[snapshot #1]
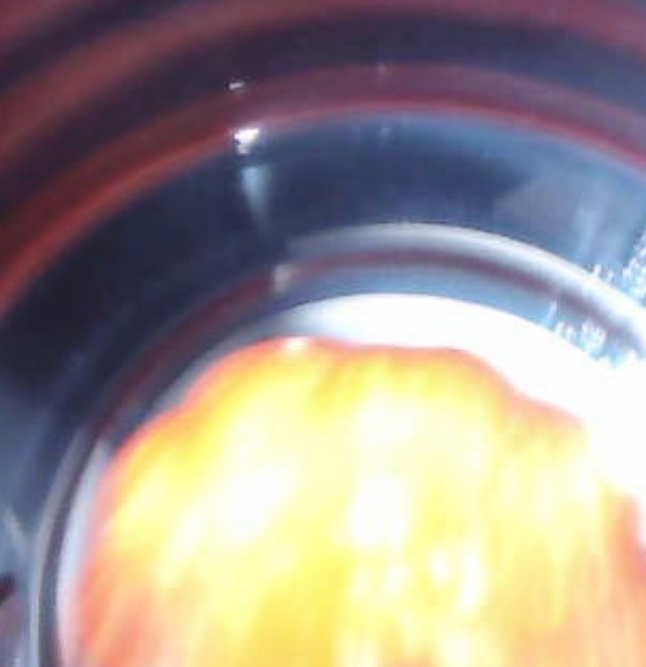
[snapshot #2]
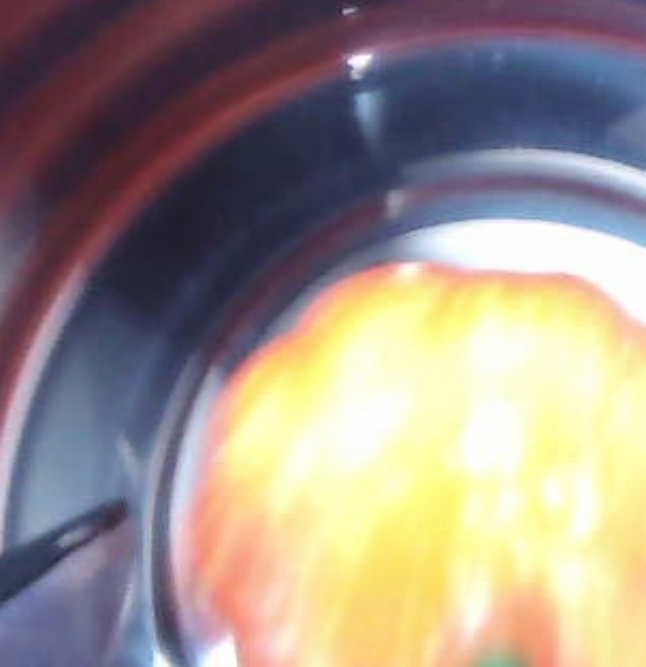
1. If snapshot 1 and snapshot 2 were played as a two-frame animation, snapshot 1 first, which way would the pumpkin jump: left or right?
right
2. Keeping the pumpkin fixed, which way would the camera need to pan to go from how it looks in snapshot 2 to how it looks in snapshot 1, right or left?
right
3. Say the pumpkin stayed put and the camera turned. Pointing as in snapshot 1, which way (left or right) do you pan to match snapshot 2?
left
